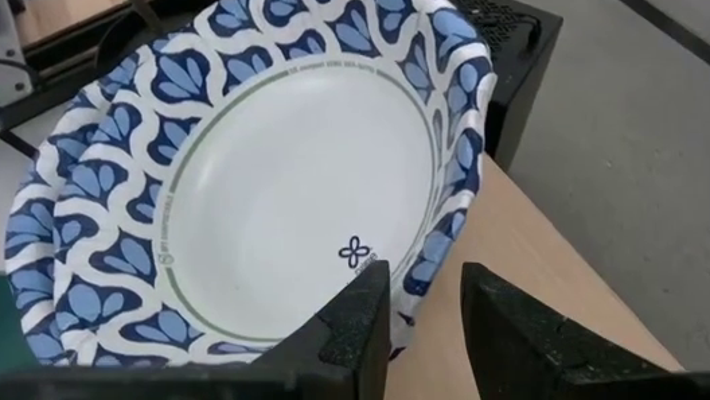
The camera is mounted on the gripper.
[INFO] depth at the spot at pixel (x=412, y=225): 16.8 cm.
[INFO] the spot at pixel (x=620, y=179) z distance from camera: 124.8 cm.
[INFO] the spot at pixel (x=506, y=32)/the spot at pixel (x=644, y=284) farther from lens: The spot at pixel (x=644, y=284).
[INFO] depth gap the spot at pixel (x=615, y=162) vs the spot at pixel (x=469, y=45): 113.7 cm.
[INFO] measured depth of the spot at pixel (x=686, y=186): 121.1 cm.
